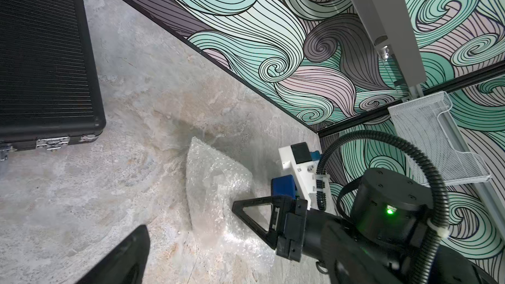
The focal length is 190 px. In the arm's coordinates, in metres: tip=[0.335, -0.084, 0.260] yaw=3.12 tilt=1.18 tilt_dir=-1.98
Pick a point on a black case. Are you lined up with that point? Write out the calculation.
Black case: at (28, 51)
Where the gripper would land if it went straight down: (111, 241)
Offset right in the picture ≈ -0.155 m
Offset up in the picture ≈ 0.175 m
Picture right, in the arm's axes = (cos(yaw), sin(yaw)) = (cos(3.12), sin(3.12)) = (-1.000, 0.022)
Picture up, in the arm's axes = (-sin(yaw), cos(yaw)) = (-0.022, -1.000)
Move = offset right · picture right + offset up · picture up = -0.155 · (-1.000, 0.022) + 0.175 · (-0.022, -1.000) = (0.151, -0.178) m
Goal = tip + move = (0.335, -0.084) + (0.151, -0.178) = (0.486, -0.262) m
Distance to move = √(0.151² + (-0.178)²) = 0.233 m
Lined up (within 0.02 m)? 0.233 ≥ 0.02, so no
